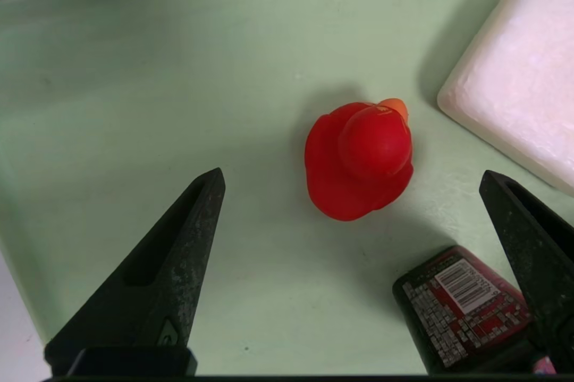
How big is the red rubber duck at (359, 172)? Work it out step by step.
True size: about 4.6 cm
Opposite edges: (353, 103), (364, 214)
Size in the image = sqrt((364 - 353)^2 + (214 - 103)^2) = 112 px
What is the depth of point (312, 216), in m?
0.17
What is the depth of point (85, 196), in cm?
16.2
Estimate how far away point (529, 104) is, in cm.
13.0
